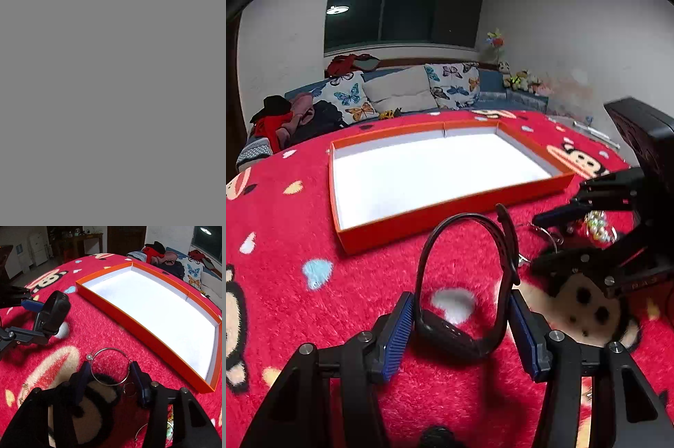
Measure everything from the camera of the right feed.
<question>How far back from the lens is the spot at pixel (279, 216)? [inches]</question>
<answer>7.7 in</answer>
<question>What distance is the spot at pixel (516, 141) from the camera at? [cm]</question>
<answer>34.6 cm</answer>
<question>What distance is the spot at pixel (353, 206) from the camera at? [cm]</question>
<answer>21.0 cm</answer>
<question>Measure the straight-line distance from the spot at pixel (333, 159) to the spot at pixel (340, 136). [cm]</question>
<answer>12.1 cm</answer>
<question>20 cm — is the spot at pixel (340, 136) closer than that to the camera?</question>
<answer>no</answer>
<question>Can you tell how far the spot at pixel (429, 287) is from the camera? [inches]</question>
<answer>6.2 in</answer>
